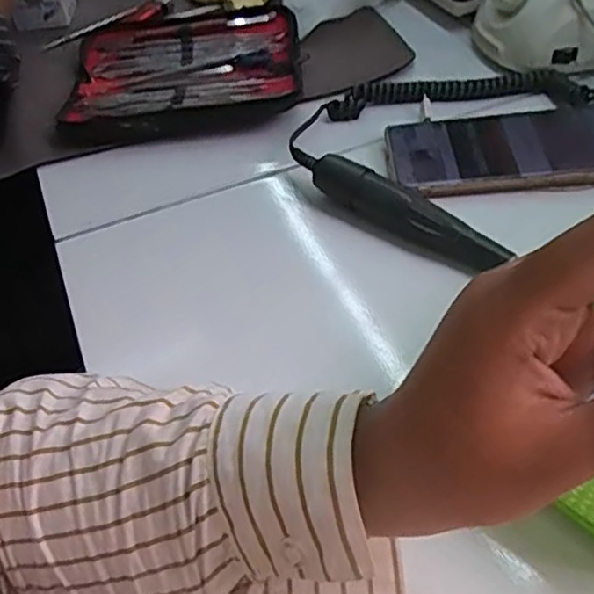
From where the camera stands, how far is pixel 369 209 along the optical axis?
0.435 meters

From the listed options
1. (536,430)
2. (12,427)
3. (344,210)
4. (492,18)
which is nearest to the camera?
(536,430)

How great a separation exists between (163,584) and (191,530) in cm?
3.1

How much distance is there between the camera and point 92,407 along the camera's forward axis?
0.271 meters

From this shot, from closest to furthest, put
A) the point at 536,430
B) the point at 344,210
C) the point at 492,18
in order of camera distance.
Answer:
the point at 536,430 → the point at 344,210 → the point at 492,18

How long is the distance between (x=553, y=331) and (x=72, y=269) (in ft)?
1.272

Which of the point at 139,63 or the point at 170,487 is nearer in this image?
the point at 170,487

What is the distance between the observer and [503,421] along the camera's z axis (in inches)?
6.96

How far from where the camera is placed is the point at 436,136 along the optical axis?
0.482 metres

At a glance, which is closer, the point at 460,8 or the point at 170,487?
the point at 170,487

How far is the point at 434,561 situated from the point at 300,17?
495 mm

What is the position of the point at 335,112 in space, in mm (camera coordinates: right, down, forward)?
(29, -142, 524)

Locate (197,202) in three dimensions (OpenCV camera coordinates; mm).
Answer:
(-74, -69, 483)

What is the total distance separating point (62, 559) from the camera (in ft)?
0.832

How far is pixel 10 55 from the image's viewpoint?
1.876 ft

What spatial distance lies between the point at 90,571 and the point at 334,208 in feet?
0.927

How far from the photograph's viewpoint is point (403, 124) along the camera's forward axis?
0.499 meters

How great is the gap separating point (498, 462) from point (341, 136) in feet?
1.232

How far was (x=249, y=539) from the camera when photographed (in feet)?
0.738

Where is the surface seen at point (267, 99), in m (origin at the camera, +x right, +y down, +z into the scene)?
(-0.024, -0.152, 0.519)

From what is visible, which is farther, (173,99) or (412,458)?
(173,99)

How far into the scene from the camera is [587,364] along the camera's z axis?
0.195 meters

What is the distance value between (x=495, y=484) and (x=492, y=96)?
16.28 inches
